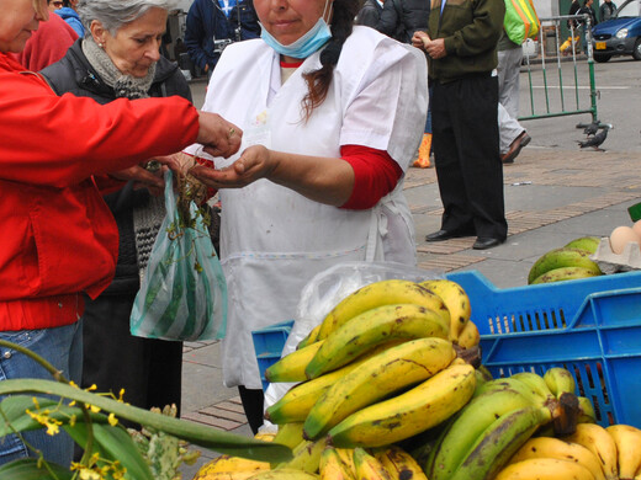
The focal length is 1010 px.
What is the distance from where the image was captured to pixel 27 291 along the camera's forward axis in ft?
7.31

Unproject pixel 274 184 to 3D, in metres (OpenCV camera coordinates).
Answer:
(-0.14, -0.17, 3.06)

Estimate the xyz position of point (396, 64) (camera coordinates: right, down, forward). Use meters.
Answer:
(0.23, -0.53, 3.03)

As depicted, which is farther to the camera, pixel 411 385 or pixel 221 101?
pixel 221 101

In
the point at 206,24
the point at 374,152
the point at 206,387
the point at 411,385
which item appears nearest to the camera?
the point at 411,385

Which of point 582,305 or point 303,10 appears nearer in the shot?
point 582,305

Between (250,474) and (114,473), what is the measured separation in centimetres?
82

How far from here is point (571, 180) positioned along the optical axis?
9.75 metres

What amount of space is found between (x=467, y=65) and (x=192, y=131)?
530 centimetres

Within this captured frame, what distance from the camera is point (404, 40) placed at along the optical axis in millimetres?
10651

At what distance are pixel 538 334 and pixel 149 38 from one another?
162 centimetres

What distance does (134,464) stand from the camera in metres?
1.39

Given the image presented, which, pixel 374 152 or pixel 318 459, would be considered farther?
pixel 374 152

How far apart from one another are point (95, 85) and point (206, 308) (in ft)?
2.70

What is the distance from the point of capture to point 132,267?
3.26 m

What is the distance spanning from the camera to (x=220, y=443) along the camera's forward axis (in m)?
1.34

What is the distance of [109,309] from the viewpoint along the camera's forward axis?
10.7 feet

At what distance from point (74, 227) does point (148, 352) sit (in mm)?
1175

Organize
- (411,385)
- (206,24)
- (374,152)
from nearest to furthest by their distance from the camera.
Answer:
1. (411,385)
2. (374,152)
3. (206,24)

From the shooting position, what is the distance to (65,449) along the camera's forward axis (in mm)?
2346

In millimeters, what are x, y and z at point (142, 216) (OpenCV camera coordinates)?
(-582, -78, 3265)

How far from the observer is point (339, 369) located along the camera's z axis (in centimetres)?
218

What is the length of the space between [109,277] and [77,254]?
0.59ft
